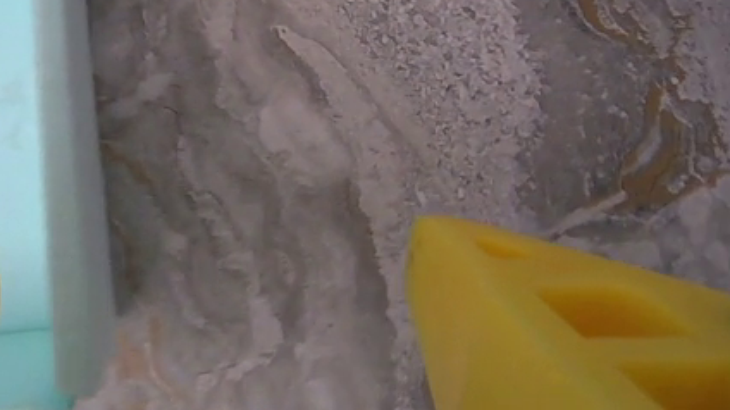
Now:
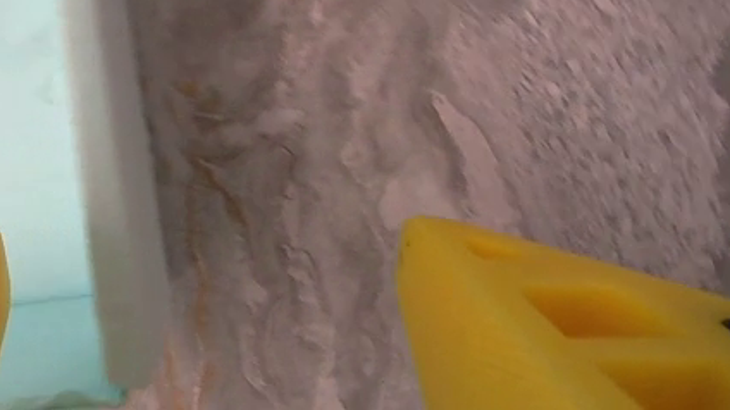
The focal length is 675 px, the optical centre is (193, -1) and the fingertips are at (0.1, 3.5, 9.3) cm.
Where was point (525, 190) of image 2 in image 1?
[374, 85]
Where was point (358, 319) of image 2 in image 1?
[269, 237]
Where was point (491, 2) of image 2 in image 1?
out of view
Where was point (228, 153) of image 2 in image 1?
[120, 125]
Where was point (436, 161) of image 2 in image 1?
[295, 82]
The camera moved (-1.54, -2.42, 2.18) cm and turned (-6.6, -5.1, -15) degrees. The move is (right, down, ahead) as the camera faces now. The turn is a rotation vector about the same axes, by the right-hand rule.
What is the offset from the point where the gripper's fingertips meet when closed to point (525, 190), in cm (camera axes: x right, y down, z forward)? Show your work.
Match in image 1: (374, 85)
Lens distortion: small
With the camera's turn undone = (374, 85) rotated by (6.6, 5.1, 15) degrees = (418, 61)
Shift in y = 61 − 190 = -129 px
Pixels from centre = 61 − (-1) = 62 px
Depth = (focal length × move down − pixels from centre × move ahead) ÷ shift = (675 × (-2.42) − 62 × 2.18) ÷ (-129) = (-1633.5 − 135.16) ÷ (-129) = -1768.66 ÷ (-129) = 13.7 cm
Right of the camera = (x − centre x) × depth ÷ focal length = (525 − 193) × 13.7 ÷ 675 = 6.7 cm
Down from the camera = (y − centre y) × depth ÷ focal length = (190 − (-1)) × 13.7 ÷ 675 = 3.9 cm
Offset = (right, down, depth) − fingertips = (6.7, 3.9, 13.7) − (0.1, 3.5, 9.3) = (6.6, 0.4, 4.4) cm
Between the fingers? no
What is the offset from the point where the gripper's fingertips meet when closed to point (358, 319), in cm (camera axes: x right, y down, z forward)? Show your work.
Match in image 1: (269, 237)
Lens distortion: small
With the camera's turn undone = (269, 237) rotated by (6.6, 5.1, 15) degrees = (273, 174)
Shift in y = 174 − 319 = -145 px
Pixels from centre = 174 − (-1) = 175 px
Depth = (focal length × move down − pixels from centre × move ahead) ÷ shift = (675 × (-2.42) − 175 × 2.18) ÷ (-145) = (-1633.5 − 381.5) ÷ (-145) = -2015 ÷ (-145) = 13.9 cm
Right of the camera = (x − centre x) × depth ÷ focal length = (358 − 193) × 13.9 ÷ 675 = 3.4 cm
Down from the camera = (y − centre y) × depth ÷ focal length = (319 − (-1)) × 13.9 ÷ 675 = 6.6 cm
Offset = (right, down, depth) − fingertips = (3.4, 6.6, 13.9) − (0.1, 3.5, 9.3) = (3.3, 3.1, 4.6) cm
Between the fingers? no
